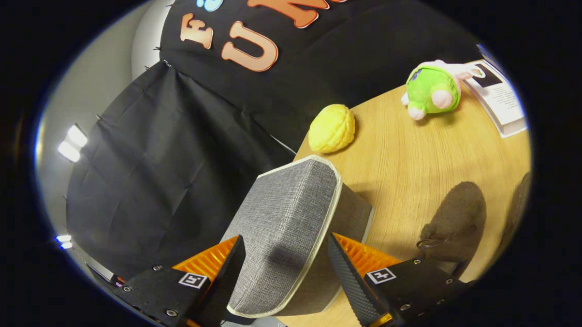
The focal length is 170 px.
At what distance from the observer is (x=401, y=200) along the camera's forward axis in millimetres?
251

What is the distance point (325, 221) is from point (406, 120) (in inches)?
14.05

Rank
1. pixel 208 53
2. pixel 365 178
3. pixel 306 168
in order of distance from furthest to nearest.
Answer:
pixel 208 53, pixel 365 178, pixel 306 168

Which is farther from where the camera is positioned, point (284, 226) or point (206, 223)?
point (206, 223)

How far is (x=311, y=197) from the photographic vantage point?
0.19 meters

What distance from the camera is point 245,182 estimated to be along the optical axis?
3.136 ft

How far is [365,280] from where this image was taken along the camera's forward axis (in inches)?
2.59

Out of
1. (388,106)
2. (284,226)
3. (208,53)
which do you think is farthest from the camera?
(208,53)

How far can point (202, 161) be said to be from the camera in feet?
2.88

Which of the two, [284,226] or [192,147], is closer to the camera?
[284,226]

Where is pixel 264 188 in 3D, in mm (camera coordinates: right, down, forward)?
(-44, 49, 282)

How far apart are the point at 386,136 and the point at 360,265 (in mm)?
387

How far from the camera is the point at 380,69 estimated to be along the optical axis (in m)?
0.46

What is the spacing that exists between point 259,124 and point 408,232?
40.37 inches

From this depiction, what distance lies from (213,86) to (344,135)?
3.193 feet

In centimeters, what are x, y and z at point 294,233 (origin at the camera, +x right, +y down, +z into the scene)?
(0.5, 8.6, 16.7)

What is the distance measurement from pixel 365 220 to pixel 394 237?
2.54 inches

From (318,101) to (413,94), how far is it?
0.55 metres

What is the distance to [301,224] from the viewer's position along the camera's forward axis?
0.567 ft

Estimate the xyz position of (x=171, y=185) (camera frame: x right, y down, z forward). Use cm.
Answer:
(-68.3, 14.1, 79.0)

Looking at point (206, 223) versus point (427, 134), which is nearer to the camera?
point (427, 134)

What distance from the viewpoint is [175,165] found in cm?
82.0

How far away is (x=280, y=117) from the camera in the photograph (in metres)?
0.97
